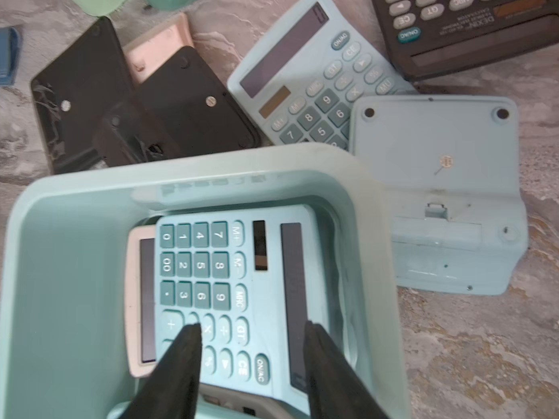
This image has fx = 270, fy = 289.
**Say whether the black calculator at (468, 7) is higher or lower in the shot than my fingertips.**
Higher

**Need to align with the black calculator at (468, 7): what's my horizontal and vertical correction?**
Right by 17.6 cm, up by 11.2 cm

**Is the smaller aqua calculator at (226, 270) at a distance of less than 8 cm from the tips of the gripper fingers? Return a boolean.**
False

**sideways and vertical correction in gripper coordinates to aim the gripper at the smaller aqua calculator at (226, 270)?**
Left by 2.2 cm, down by 5.4 cm

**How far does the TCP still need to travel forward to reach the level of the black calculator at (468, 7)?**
~19.9 cm

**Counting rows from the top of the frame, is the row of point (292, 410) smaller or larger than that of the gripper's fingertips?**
Larger

